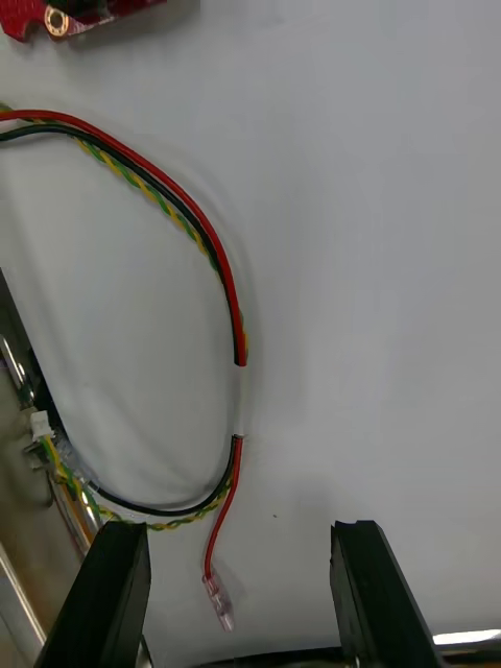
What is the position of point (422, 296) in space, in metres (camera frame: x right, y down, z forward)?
(0.051, -0.010, 0.116)

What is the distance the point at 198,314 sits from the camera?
12.2 cm

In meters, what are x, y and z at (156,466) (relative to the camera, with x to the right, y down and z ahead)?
(-0.029, 0.045, 0.140)

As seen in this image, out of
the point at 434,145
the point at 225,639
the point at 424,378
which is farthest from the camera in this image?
the point at 225,639

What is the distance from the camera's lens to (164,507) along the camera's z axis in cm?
14.5

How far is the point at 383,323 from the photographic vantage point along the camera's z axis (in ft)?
0.391

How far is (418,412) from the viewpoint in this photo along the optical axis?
12.8 cm

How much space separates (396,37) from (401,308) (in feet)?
0.220

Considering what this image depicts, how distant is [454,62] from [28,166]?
11.1 cm

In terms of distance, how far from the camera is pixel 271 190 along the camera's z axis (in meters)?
0.109

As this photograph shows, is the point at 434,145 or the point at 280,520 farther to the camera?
the point at 280,520

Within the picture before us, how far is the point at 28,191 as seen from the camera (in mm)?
113

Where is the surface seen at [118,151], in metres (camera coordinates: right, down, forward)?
(-0.032, -0.048, 0.107)

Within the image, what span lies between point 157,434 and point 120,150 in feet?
0.283

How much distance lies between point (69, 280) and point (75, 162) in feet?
0.107

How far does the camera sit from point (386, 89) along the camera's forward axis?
0.328ft

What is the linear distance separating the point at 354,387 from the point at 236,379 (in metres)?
0.036

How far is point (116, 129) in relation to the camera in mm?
106

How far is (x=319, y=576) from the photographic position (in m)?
0.151

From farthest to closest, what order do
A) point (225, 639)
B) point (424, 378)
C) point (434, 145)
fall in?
point (225, 639)
point (424, 378)
point (434, 145)

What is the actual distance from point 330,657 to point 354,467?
0.281 feet

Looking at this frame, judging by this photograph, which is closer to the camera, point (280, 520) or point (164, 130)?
point (164, 130)

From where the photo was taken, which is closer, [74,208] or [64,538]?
[74,208]
